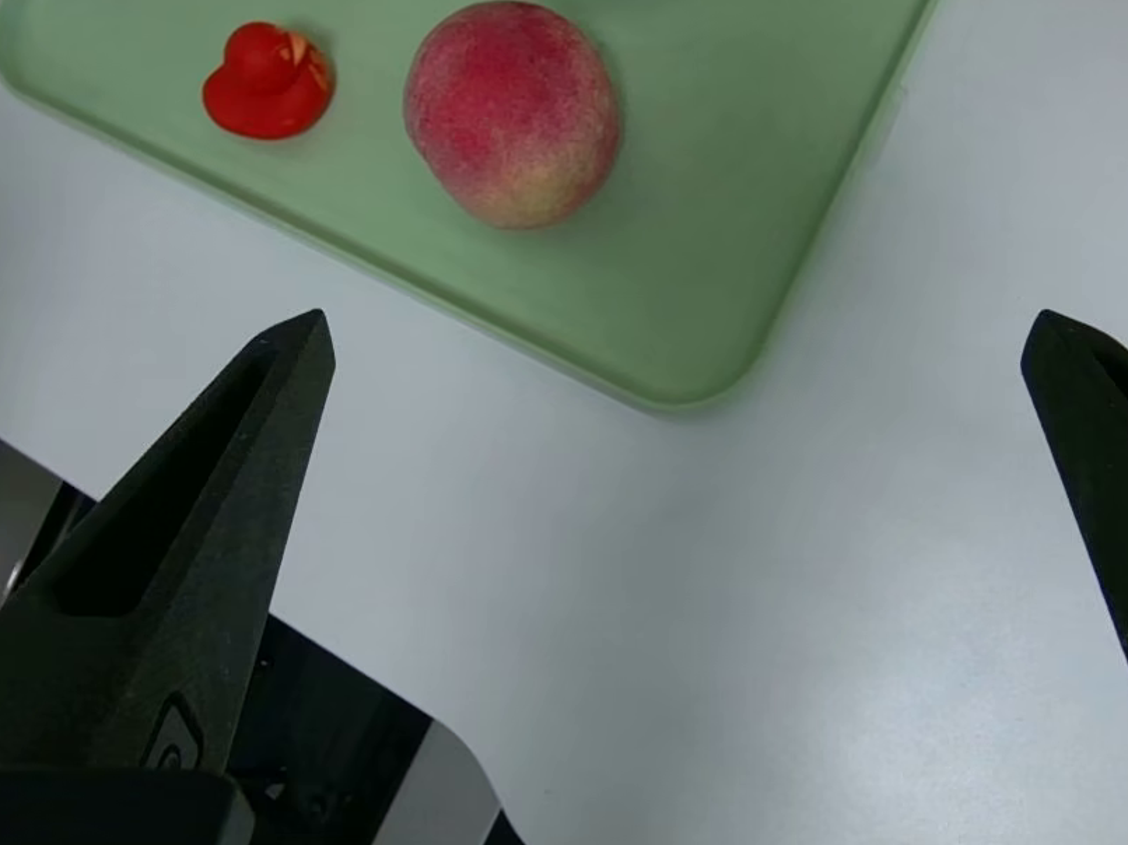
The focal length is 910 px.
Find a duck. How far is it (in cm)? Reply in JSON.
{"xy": [268, 81], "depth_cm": 34.6}
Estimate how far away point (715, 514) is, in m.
0.324
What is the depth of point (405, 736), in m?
0.463
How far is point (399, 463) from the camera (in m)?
0.355
